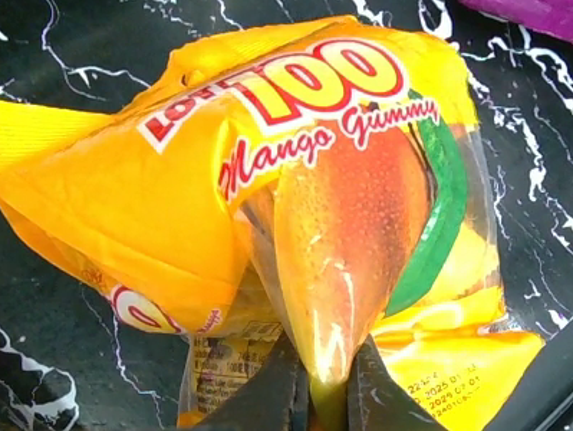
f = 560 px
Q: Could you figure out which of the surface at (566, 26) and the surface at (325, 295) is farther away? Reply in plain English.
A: The surface at (566, 26) is the farther one.
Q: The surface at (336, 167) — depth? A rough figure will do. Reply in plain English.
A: It's roughly 12 cm from the lens.
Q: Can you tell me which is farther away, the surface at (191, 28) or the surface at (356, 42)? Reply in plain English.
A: It would be the surface at (191, 28).
